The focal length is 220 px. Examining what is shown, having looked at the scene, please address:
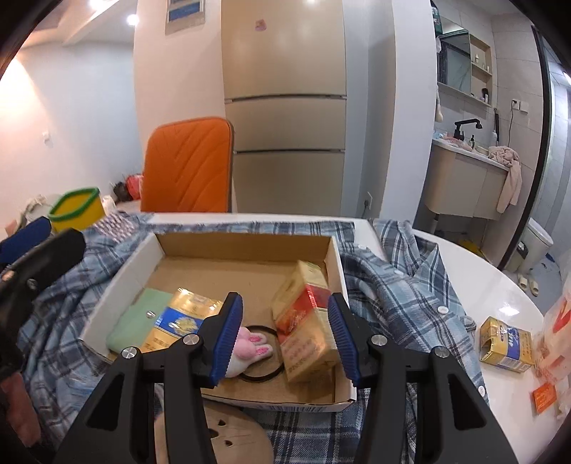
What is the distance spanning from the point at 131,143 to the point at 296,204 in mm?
2838

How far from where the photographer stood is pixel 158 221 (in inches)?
15.03

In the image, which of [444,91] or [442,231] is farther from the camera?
[442,231]

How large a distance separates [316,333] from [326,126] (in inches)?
35.26

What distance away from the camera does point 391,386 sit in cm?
5.0

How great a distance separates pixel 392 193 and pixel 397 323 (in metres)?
1.065

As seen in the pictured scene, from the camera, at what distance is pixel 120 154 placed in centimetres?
219.9

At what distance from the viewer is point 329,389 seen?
145 mm

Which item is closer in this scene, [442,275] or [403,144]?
[442,275]

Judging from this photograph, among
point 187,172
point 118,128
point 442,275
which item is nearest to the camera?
point 442,275

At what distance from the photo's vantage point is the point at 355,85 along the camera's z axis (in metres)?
1.105

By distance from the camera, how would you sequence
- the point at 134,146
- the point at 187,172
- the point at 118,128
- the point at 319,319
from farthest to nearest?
1. the point at 134,146
2. the point at 118,128
3. the point at 187,172
4. the point at 319,319

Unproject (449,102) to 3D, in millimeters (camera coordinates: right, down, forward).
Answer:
(1201, -1004, 1012)

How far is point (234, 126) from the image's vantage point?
85.4cm

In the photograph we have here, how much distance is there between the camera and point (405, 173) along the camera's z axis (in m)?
0.981

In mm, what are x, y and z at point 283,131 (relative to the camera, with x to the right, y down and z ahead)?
(-6, -467, 858)

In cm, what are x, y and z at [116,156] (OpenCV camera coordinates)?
(-228.1, -114.1, 213.9)

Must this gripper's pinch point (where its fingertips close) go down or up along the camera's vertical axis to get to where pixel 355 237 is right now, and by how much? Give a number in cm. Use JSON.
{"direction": "up", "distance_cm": 4.1}

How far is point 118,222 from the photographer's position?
0.338 meters

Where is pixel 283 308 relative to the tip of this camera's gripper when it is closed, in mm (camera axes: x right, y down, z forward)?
(-3, 22, 56)

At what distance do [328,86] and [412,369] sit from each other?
3.164ft

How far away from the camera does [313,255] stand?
0.266 meters

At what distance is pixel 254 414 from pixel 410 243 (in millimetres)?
282

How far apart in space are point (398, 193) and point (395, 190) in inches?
0.90

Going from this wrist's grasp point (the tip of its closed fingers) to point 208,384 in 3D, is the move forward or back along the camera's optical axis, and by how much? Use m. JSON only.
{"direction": "back", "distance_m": 0.068}

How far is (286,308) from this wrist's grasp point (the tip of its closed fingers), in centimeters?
5.6

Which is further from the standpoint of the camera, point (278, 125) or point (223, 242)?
point (278, 125)
